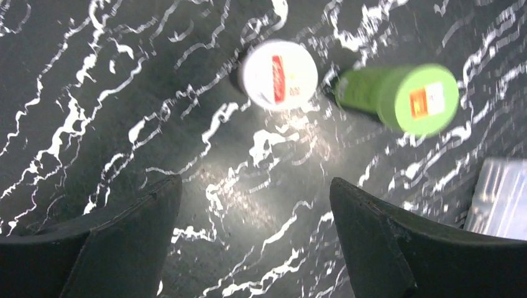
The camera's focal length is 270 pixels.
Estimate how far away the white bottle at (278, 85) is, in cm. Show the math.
Physical size ≈ 4.3 cm
Edge pixels: (278, 40), (278, 110)
Size in the image = 110 − 40 = 70 px
Depth = focal length × physical size ÷ size in the image = 270 × 4.3 ÷ 70 = 16.6 cm
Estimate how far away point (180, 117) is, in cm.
27.2
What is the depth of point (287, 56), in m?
0.166
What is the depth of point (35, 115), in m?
0.254
